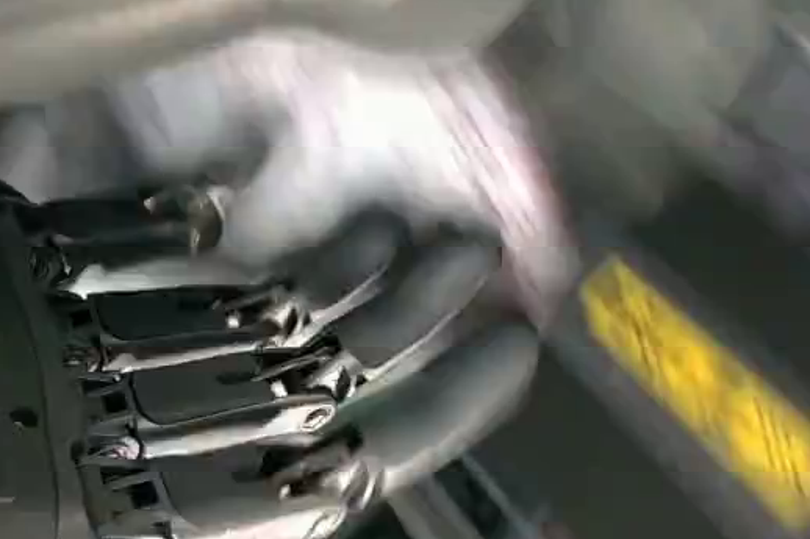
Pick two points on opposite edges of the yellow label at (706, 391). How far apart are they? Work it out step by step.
True size ≈ 3.1 cm
Opposite edges: (680, 419), (737, 359)
Apparent size = √((737 − 680)² + (419 − 359)²) = 83 px
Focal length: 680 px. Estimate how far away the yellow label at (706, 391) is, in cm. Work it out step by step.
Distance = focal length × true size ÷ apparent size = 680 × 3.1 ÷ 83 = 25.4 cm
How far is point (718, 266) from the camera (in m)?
0.260
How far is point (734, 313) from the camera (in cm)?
25.3
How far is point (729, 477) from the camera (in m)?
0.237
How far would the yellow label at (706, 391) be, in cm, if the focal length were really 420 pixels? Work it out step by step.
Distance = focal length × true size ÷ apparent size = 420 × 3.1 ÷ 83 = 15.7 cm
